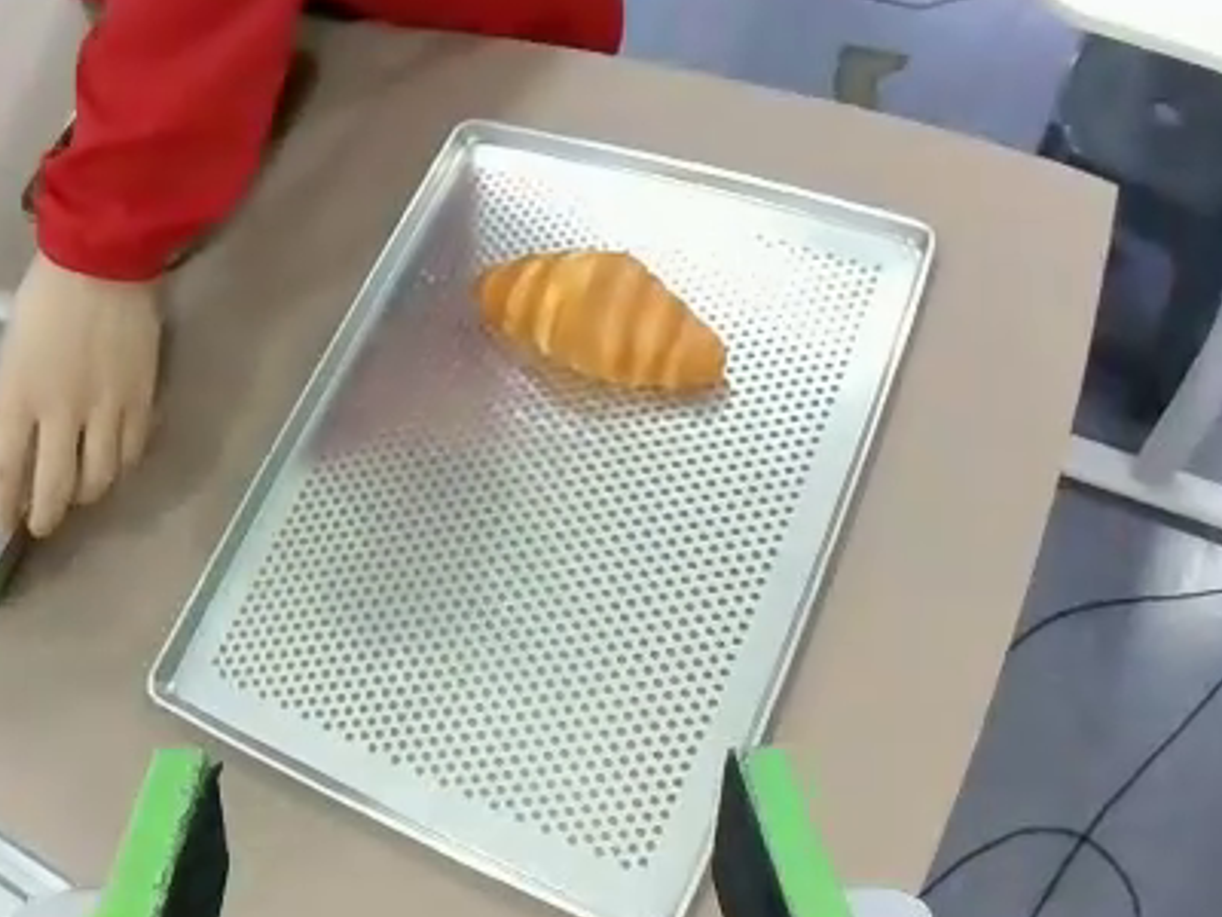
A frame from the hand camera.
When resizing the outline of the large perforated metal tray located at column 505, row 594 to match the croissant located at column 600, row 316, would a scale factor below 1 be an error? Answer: no
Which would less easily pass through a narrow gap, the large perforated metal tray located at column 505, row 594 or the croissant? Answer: the large perforated metal tray
